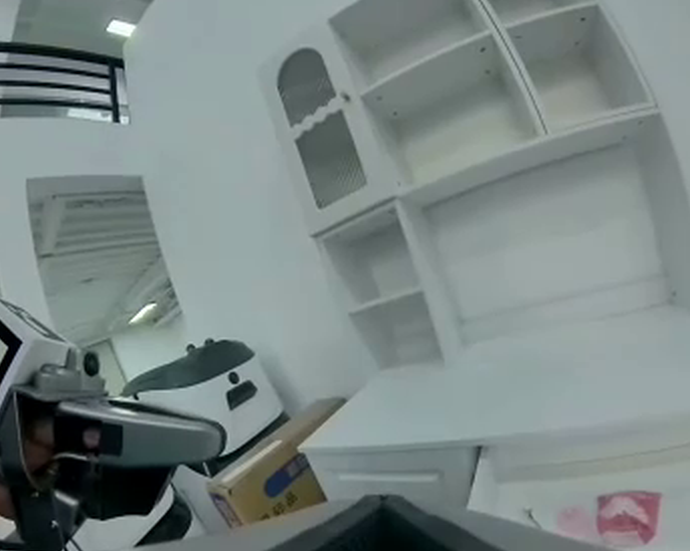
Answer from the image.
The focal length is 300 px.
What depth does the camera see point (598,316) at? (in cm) About 75.8 centimetres
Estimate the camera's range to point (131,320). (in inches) About 228.2 inches
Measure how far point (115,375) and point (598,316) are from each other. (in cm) About 816.9 centimetres
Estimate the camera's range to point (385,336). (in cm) About 109.8 centimetres
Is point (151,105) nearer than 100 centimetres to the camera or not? Nope
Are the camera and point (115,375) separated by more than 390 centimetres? Yep
